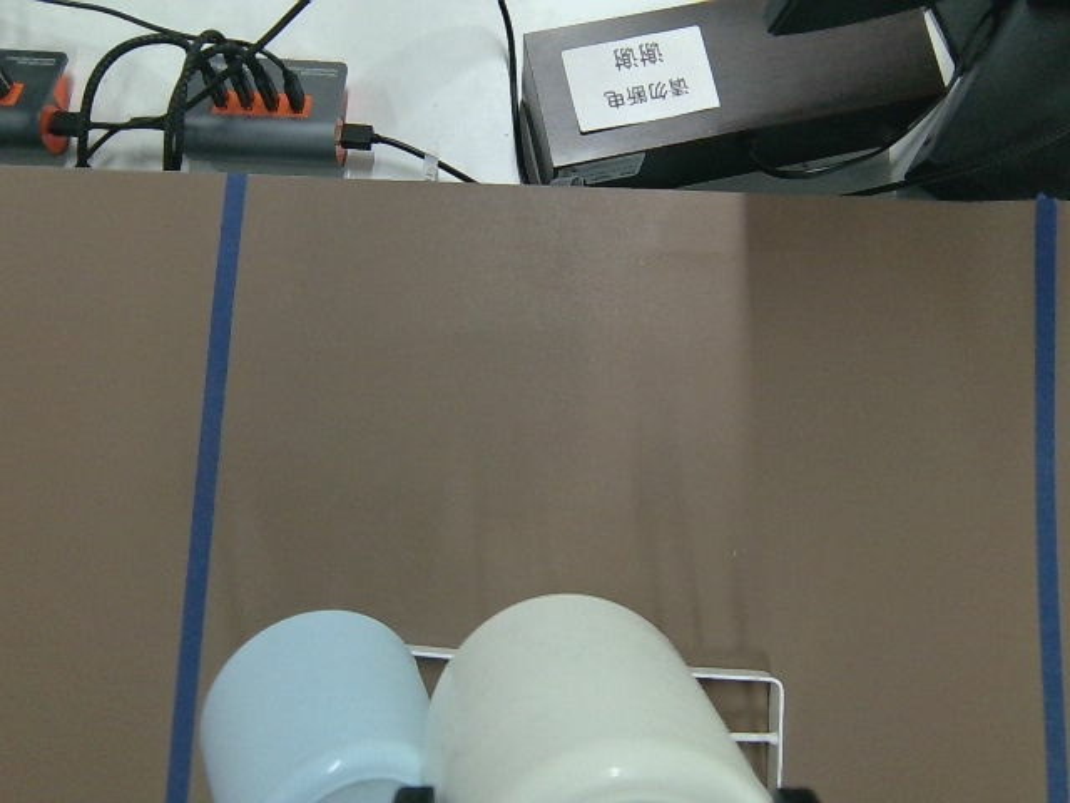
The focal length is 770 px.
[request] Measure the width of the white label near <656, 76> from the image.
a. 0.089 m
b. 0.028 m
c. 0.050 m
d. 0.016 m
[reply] c
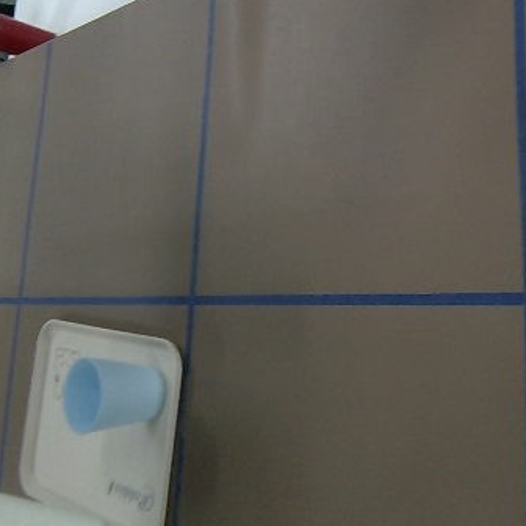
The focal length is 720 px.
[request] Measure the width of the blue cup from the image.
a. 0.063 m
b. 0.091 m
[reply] a
